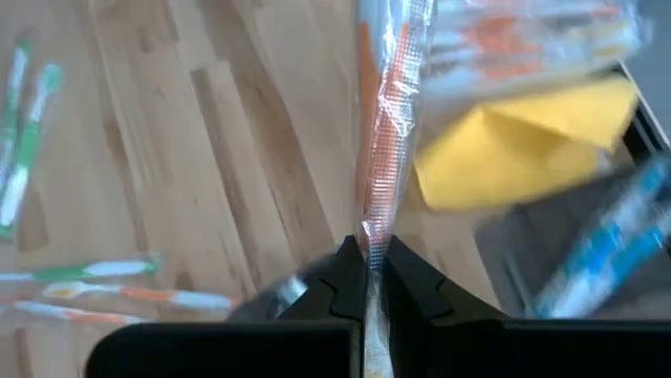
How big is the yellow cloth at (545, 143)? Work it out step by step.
Actual size ≈ 19.6 cm
Opposite edges: (417, 170), (626, 127)
Size in pixels = √((626 − 417)² + (170 − 127)²) = 213 px
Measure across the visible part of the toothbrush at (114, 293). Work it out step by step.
Actual size ≈ 18.6 cm
Opposite edges: (47, 288), (235, 303)
Size in pixels = √((235 − 47)² + (303 − 288)²) = 189 px
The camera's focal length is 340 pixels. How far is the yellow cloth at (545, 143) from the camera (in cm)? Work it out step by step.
Depth = focal length × actual size ÷ size in pixels = 340 × 19.6 ÷ 213 = 31.3 cm
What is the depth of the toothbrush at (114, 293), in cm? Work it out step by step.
Depth = focal length × actual size ÷ size in pixels = 340 × 18.6 ÷ 189 = 33.5 cm
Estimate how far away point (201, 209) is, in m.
0.341
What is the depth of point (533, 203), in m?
0.336
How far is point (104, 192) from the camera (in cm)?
34.5
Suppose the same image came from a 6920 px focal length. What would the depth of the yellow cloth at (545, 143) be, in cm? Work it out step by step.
Depth = focal length × actual size ÷ size in pixels = 6920 × 19.6 ÷ 213 = 636.8 cm
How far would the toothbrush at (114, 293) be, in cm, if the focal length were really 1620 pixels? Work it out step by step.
Depth = focal length × actual size ÷ size in pixels = 1620 × 18.6 ÷ 189 = 159.4 cm
